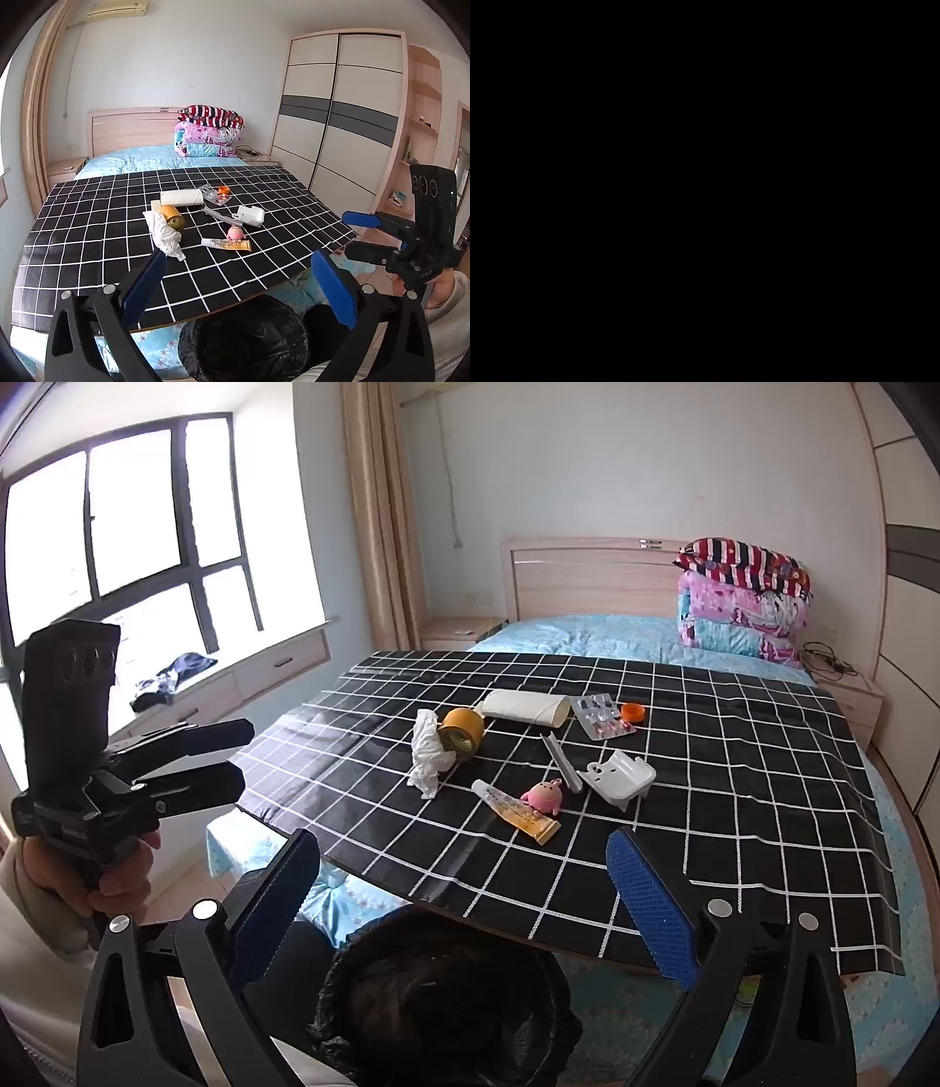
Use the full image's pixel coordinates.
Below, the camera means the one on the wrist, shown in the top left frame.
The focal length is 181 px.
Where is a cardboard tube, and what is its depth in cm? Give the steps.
Position in the image: (182, 198)
Edges: (160, 199), (203, 196)
Size in the image = √((203 − 160)² + (199 − 196)²) = 43 px
Physical size ≈ 9.8 cm
Distance from the camera = focal length × physical size ÷ size in the image = 181 × 9.8 ÷ 43 = 41.3 cm
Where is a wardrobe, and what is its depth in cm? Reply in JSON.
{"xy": [338, 117], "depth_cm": 158.2}
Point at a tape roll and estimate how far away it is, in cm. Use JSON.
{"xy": [173, 217], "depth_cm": 30.2}
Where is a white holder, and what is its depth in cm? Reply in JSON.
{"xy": [250, 216], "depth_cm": 39.8}
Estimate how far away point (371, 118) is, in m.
1.266
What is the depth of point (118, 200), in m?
0.372
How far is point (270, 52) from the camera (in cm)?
178.4
